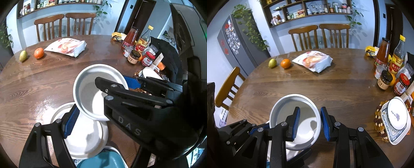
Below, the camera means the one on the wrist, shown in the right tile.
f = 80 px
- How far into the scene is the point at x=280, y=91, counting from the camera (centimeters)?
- 33.9 cm
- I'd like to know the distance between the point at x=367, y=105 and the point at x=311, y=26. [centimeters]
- 109.2 cm
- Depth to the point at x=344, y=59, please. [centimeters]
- 39.8 cm
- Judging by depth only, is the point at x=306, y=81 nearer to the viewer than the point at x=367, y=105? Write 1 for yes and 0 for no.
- 0
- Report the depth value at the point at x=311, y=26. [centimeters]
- 82.6 cm
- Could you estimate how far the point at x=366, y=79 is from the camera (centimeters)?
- 28.4 cm
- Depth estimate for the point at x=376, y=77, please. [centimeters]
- 26.2 cm
